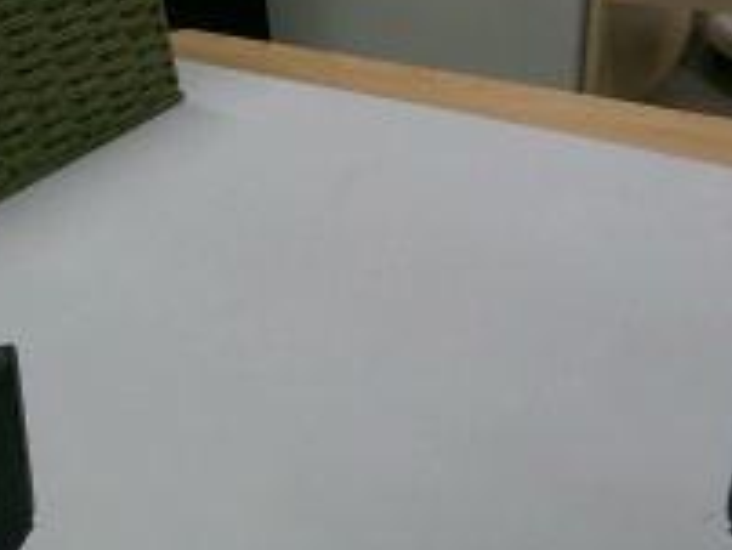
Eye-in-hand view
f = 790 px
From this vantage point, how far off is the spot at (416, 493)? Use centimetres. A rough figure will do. 27 cm.
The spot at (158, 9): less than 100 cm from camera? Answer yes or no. Yes.
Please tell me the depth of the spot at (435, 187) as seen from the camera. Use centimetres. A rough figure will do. 43 cm.
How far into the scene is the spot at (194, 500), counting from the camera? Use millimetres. 272 mm.
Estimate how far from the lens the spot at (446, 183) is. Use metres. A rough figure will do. 0.43 m.
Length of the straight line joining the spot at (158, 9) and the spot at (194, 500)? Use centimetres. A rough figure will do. 37 cm.
